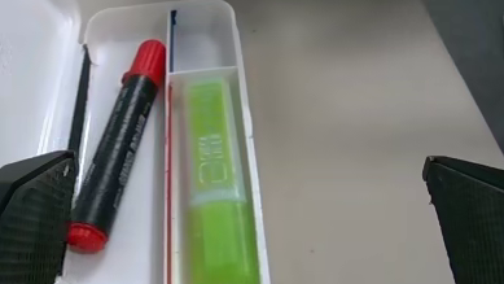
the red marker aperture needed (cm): 1.6
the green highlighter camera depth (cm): 20.6
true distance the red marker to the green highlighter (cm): 5.1
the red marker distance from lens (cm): 22.4
